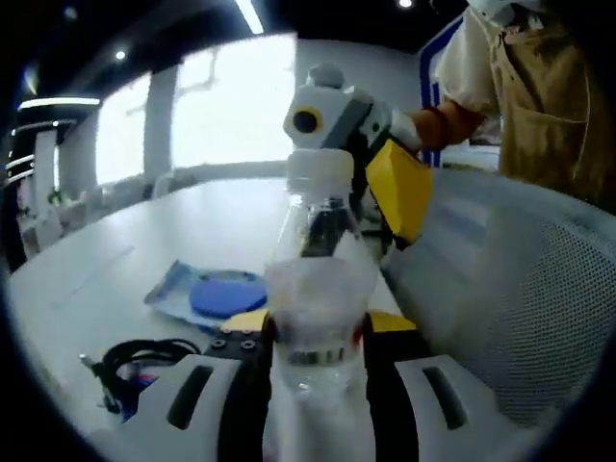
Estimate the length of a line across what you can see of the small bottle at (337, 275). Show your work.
True size ≈ 5.0 cm
Endpoints: (270, 264), (375, 282)
Size in pixels = √((375 - 270)² + (282 - 264)²) = 107 px
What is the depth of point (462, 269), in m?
0.186
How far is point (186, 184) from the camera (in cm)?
232.9
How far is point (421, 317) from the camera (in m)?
0.211
